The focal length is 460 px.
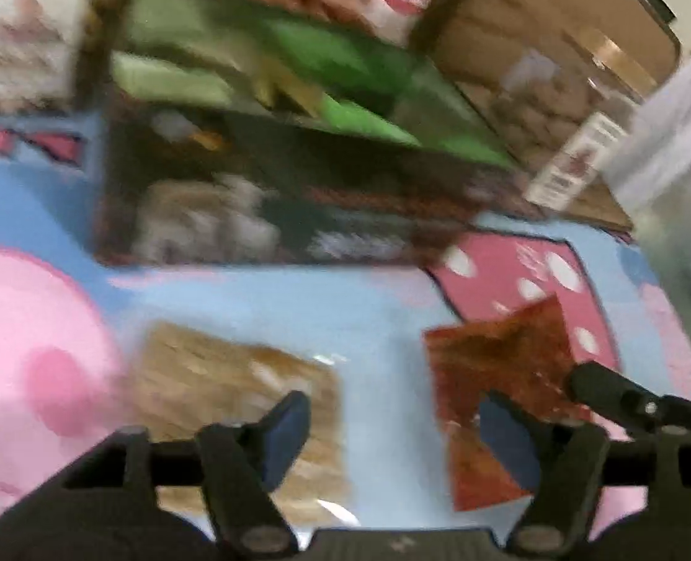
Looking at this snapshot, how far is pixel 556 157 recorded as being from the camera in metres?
0.312

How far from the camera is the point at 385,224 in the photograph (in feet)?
0.721

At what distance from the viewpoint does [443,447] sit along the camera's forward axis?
0.200 m

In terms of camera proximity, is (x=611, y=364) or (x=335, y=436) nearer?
(x=335, y=436)

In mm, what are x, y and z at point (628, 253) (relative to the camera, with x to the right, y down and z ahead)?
(334, -34, 474)

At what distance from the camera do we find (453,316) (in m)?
0.257

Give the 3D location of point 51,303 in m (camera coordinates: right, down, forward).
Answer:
(-0.116, 0.008, 0.155)

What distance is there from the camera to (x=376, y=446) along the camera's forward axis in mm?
186

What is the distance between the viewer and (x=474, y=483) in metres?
0.181

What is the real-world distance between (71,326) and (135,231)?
0.045 metres

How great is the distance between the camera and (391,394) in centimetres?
20.5

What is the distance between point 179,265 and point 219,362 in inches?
2.02

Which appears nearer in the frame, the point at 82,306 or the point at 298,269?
the point at 82,306

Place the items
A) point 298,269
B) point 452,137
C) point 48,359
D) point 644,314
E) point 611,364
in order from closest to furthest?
point 48,359 < point 298,269 < point 452,137 < point 611,364 < point 644,314

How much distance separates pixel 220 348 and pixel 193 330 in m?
0.014

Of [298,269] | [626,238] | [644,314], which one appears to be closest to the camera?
[298,269]

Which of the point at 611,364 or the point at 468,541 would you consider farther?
the point at 611,364

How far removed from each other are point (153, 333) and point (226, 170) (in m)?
0.066

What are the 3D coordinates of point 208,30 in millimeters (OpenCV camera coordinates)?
(-77, -133, 214)

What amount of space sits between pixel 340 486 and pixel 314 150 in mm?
127

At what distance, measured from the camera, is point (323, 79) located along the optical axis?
27.3cm

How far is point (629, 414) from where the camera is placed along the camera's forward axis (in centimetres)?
15.2

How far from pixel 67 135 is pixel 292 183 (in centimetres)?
13.8
